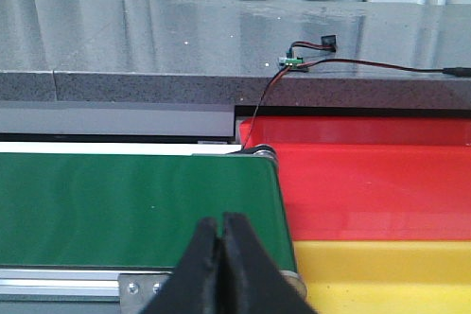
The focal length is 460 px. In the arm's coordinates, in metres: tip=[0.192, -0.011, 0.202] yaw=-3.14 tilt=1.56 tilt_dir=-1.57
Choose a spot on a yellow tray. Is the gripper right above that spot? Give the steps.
Yellow tray: pixel (435, 302)
Spot straight below the gripper: below the picture
Offset right in the picture ≈ 0.157 m
Offset up in the picture ≈ 0.186 m
Picture right, in the arm's axes = (cos(yaw), sin(yaw)) = (cos(-3.14), sin(-3.14)) = (-1.000, -0.002)
Picture up, in the arm's axes = (-sin(yaw), cos(yaw)) = (0.002, -1.000)
Move = offset right × picture right + offset up × picture up = 0.157 × (-1.000, -0.002) + 0.186 × (0.002, -1.000) = (-0.157, -0.186) m
Target = tip + move = (0.192, -0.011) + (-0.157, -0.186) = (0.035, -0.197) m
Distance to move = √((-0.157)² + (-0.186)²) = 0.243 m
Lined up (within 0.02 m)? 0.243 ≥ 0.02, so no
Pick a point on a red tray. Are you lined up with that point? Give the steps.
Red tray: pixel (362, 178)
Spot straight below the gripper: below the picture
Offset right in the picture ≈ 0.156 m
Offset up in the picture ≈ 0.376 m
Picture right, in the arm's axes = (cos(yaw), sin(yaw)) = (cos(-3.14), sin(-3.14)) = (-1.000, -0.002)
Picture up, in the arm's axes = (-sin(yaw), cos(yaw)) = (0.002, -1.000)
Move = offset right × picture right + offset up × picture up = 0.156 × (-1.000, -0.002) + 0.376 × (0.002, -1.000) = (-0.155, -0.376) m
Target = tip + move = (0.192, -0.011) + (-0.155, -0.376) = (0.037, -0.387) m
Distance to move = √((-0.155)² + (-0.376)²) = 0.407 m
Lined up (within 0.02 m)? 0.407 ≥ 0.02, so no
